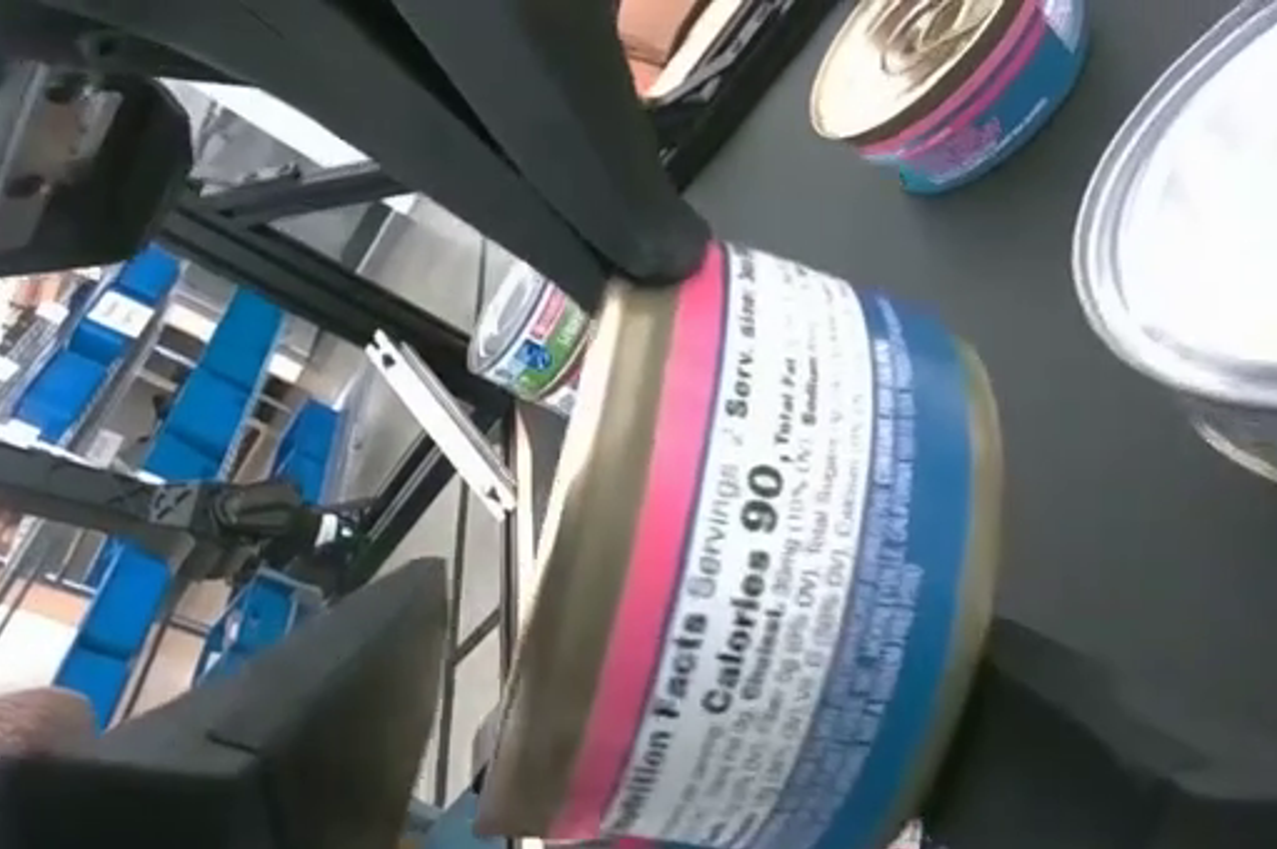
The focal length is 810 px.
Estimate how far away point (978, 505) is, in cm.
7.9
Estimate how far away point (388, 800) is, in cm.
8.3
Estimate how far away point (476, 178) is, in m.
0.084
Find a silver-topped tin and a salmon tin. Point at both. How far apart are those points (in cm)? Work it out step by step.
Silver-topped tin: at (1225, 233), depth ≈ 11.9 cm
Salmon tin: at (755, 635), depth ≈ 7.5 cm
Offset in the image plane ≈ 9.4 cm
Depth offset = 11.9 − 7.5 = 4.4 cm
Total distance = √(offset in the image plane² + depth offset²) = √(9.4² + 4.4²) = 10.4 cm
